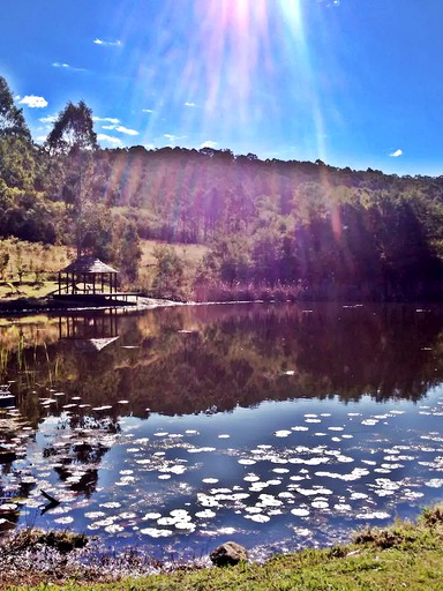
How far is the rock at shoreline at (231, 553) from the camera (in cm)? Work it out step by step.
Opposite edges: (211, 561), (246, 549)
Physical size ~ 35.3 cm
Apparent size = sqrt((246 - 211)**2 + (561 - 549)**2) = 37 px
Focal length ~ 610 px
Distance from the camera = focal length * physical size / apparent size = 610 * 35.3 / 37 = 582.0 cm
